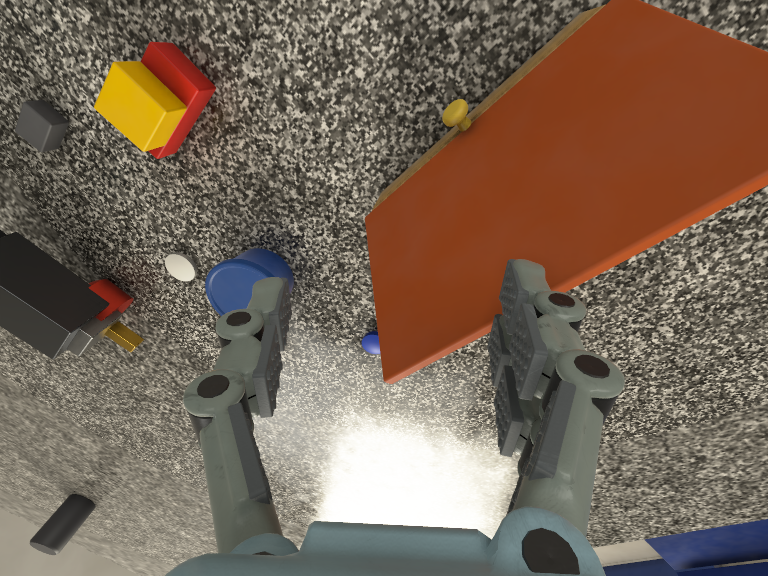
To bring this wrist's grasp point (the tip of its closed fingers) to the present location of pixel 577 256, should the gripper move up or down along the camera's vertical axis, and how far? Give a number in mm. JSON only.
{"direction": "up", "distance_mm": 23}

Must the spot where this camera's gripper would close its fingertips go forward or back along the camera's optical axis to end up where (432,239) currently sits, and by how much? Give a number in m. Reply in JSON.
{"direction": "forward", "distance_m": 0.096}

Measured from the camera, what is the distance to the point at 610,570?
2239 millimetres

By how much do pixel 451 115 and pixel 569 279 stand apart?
155 mm

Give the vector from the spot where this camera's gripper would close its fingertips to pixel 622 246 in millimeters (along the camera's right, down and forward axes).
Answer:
(98, -26, 6)

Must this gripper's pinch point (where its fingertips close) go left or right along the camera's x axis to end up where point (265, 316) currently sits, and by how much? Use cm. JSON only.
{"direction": "left", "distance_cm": 4.5}

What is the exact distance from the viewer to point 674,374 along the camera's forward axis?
42.8cm

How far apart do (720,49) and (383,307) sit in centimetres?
21.1

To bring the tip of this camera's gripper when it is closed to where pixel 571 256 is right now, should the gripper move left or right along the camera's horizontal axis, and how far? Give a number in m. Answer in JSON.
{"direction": "right", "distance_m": 0.084}

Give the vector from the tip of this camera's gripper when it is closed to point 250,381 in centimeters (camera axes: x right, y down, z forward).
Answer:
(-4.1, 1.8, -4.5)

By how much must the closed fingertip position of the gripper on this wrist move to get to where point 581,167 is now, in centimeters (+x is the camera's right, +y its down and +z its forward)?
(9.7, -7.0, 3.7)

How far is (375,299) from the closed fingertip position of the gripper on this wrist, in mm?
114

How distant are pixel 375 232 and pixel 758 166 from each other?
221 mm

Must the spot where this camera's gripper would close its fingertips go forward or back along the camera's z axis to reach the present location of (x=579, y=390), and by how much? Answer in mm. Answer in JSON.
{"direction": "back", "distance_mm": 65}

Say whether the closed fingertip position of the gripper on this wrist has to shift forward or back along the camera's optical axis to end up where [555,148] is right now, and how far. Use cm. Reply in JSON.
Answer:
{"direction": "forward", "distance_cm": 5.4}

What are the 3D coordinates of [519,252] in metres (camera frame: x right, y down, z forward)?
(0.071, -0.019, 0.187)

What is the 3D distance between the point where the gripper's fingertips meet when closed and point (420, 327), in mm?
74

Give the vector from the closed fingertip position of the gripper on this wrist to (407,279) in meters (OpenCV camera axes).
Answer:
(0.012, -0.014, 0.097)

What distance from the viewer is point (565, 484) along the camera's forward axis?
63mm

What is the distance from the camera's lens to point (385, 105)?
1.058ft
